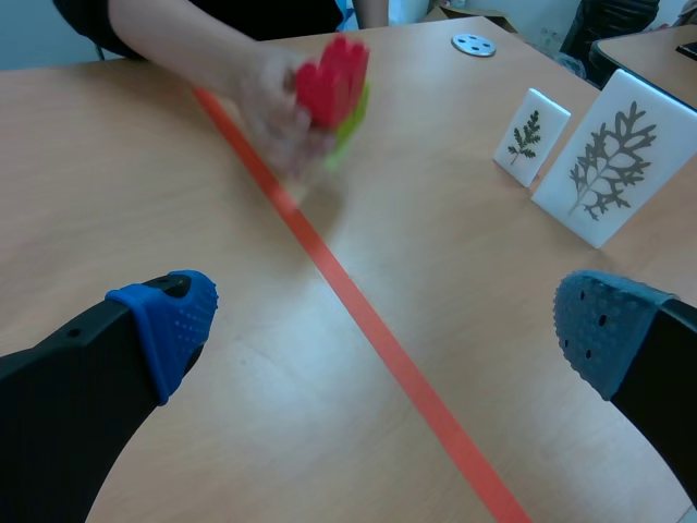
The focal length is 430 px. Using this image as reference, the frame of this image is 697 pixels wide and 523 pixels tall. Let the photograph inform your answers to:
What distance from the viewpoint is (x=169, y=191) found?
38.9 cm

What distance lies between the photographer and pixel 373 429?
287mm

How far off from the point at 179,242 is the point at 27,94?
264mm

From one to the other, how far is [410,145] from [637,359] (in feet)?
1.40

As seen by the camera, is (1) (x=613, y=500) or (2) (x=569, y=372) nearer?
(1) (x=613, y=500)

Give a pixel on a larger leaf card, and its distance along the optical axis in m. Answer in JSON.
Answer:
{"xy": [613, 160], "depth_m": 0.395}

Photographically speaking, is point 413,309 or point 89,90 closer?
point 413,309

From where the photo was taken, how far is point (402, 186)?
17.27 inches

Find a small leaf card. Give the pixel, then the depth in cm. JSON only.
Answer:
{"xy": [532, 137], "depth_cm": 46.2}

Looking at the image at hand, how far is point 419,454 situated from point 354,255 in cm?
17.0

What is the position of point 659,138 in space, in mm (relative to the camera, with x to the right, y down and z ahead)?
(260, -111, 359)

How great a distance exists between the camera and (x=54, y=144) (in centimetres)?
40.4

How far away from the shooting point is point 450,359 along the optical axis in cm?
32.8

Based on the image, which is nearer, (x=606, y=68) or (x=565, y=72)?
(x=565, y=72)

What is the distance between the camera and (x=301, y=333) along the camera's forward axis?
1.057 feet

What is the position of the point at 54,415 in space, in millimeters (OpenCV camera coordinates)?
(-46, 23, 66)

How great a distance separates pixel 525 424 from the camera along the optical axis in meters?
0.30

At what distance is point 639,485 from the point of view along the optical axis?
0.29 metres

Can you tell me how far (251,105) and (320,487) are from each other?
0.30 meters
